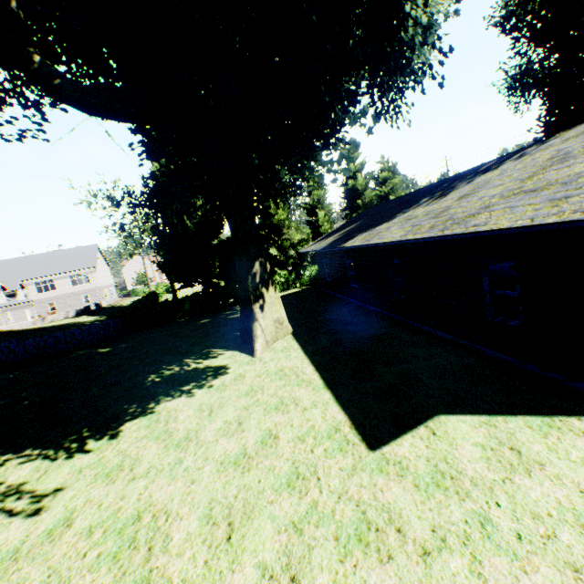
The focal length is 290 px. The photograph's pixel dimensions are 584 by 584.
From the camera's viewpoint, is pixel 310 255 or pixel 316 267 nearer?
pixel 316 267

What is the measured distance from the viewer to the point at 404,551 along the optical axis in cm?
371

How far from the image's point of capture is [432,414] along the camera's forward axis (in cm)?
619

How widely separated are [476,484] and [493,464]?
1.77 ft

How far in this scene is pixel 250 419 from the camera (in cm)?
749

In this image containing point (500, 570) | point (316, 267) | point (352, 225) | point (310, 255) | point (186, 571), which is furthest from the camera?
point (310, 255)

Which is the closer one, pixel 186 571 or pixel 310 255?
pixel 186 571

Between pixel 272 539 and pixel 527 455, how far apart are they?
423 cm

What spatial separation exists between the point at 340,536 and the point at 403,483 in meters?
1.32

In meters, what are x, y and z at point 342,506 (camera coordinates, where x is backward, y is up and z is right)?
(-4.51, -3.32, 0.78)

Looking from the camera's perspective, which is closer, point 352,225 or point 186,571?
point 186,571

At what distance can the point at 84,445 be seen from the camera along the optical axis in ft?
26.0

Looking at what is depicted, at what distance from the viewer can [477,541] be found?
3650 mm

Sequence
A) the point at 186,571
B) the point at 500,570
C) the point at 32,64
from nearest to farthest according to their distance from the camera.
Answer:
the point at 500,570
the point at 186,571
the point at 32,64

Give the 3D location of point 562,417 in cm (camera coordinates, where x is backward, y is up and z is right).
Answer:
(-535, -230, 496)

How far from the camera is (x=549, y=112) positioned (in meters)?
21.1

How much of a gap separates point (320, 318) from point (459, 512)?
1205 centimetres

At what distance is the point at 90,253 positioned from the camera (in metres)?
53.0

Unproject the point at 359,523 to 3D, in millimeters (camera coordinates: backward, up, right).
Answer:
(-4195, -3323, 977)

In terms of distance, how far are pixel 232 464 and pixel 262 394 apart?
2.74m

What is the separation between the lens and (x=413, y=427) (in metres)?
5.92

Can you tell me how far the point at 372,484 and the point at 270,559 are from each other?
1.88 meters

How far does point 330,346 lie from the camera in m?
11.4
